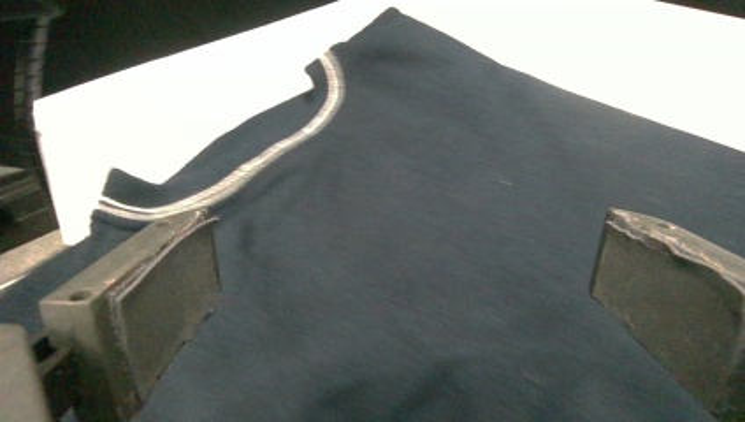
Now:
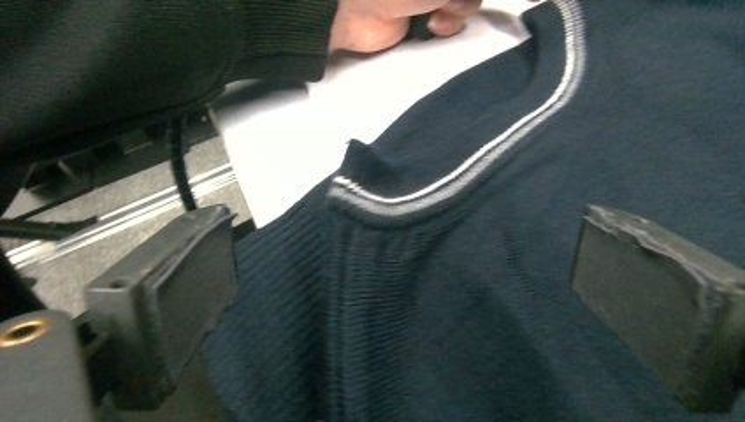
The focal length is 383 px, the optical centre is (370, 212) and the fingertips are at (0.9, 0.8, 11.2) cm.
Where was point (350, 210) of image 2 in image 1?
[107, 218]
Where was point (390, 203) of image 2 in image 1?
[152, 211]
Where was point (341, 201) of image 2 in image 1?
[101, 212]
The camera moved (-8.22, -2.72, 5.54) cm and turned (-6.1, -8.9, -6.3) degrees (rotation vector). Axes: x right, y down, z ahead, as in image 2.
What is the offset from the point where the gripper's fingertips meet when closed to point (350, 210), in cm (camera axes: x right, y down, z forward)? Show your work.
Same point in image 1: (107, 218)
Lens distortion: small
With the camera's turn undone = (107, 218) rotated by (6.1, 8.9, 6.3) degrees = (188, 155)
Disparity in x = 188 - 350 = -162 px
Pixels from centre = 188 - 370 = -182 px
Depth = (focal length * move right - pixels from centre * move ahead) / disparity = (383 * (-8.22) - (-182) * 5.54) / (-162) = (-3148.26 - (-1008.28)) / (-162) = -2139.98 / (-162) = 13.2 cm
Right of the camera = (x - centre x) * depth / focal length = (350 - 370) * 13.2 / 383 = -0.7 cm
Down from the camera = (y - centre y) * depth / focal length = (210 - 212) * 13.2 / 383 = -0.1 cm
Offset = (right, down, depth) - fingertips = (-0.7, -0.1, 13.2) - (0.9, 0.8, 11.2) = (-1.6, -0.9, 2.0) cm
Between the fingers? no
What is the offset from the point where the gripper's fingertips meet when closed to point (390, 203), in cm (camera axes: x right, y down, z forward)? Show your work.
Same point in image 1: (152, 211)
Lens distortion: small
With the camera's turn undone = (152, 211) rotated by (6.1, 8.9, 6.3) degrees = (227, 152)
Disparity in x = 227 - 390 = -163 px
Pixels from centre = 227 - 370 = -143 px
Depth = (focal length * move right - pixels from centre * move ahead) / disparity = (383 * (-8.22) - (-143) * 5.54) / (-163) = (-3148.26 - (-792.22)) / (-163) = -2356.04 / (-163) = 14.5 cm
Right of the camera = (x - centre x) * depth / focal length = (390 - 370) * 14.5 / 383 = 0.8 cm
Down from the camera = (y - centre y) * depth / focal length = (203 - 212) * 14.5 / 383 = -0.3 cm
Offset = (right, down, depth) - fingertips = (0.8, -0.3, 14.5) - (0.9, 0.8, 11.2) = (-0.1, -1.1, 3.3) cm
Between the fingers? no
